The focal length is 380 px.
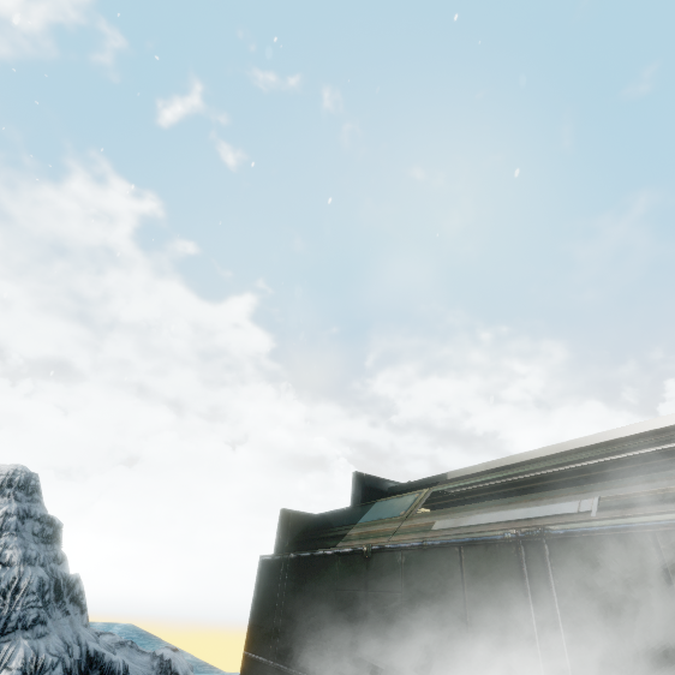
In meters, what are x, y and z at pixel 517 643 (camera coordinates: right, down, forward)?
(1.47, 2.50, 3.10)

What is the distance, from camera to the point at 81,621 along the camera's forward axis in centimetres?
925

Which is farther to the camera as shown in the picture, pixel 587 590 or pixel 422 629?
pixel 422 629

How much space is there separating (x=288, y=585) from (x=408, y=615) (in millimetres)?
2966

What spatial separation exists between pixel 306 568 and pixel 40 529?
794 cm

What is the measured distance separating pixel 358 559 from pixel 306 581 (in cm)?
139

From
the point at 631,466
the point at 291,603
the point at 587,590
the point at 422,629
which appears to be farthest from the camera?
the point at 291,603

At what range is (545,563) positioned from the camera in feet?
10.2

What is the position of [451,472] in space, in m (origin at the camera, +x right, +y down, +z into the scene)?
(2.50, 2.96, 8.31)

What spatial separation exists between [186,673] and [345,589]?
9069 mm

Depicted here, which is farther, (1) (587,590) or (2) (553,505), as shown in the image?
(2) (553,505)

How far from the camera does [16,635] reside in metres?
7.64

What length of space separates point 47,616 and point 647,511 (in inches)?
438

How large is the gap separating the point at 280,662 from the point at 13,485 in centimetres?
870

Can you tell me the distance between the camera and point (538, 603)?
307 cm

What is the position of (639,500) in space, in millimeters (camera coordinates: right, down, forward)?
(2512, 1355, 3098)

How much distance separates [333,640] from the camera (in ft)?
16.4

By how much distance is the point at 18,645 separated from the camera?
7.49 meters

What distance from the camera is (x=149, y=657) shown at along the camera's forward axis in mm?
11451

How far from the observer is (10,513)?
31.3ft

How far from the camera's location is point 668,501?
290cm

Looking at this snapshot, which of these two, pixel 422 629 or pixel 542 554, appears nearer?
pixel 542 554

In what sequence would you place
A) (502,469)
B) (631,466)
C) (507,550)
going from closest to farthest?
1. (507,550)
2. (631,466)
3. (502,469)
